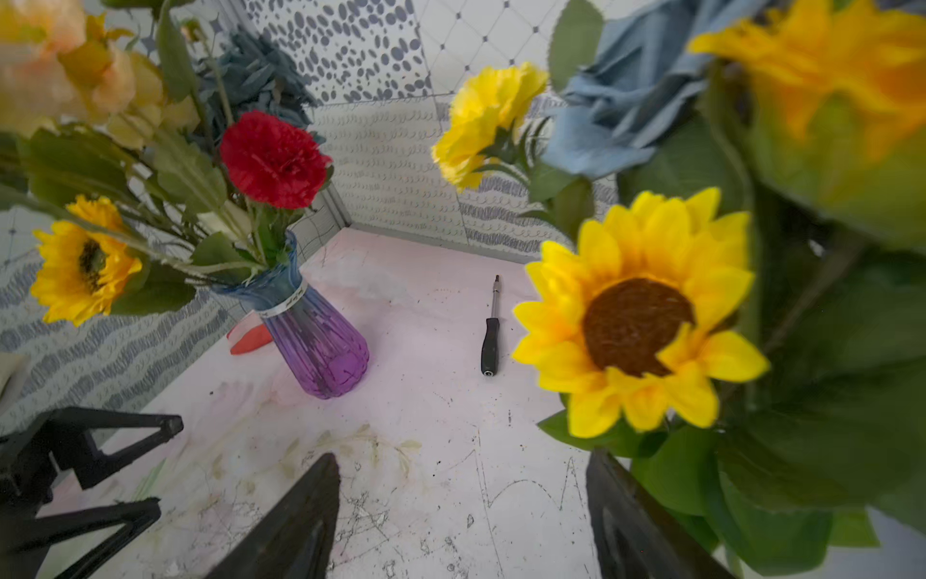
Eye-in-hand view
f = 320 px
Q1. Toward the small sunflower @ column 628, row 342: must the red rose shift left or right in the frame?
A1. Right.

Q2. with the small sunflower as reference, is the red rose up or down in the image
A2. Up.

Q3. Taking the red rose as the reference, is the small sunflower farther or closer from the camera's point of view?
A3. Closer.

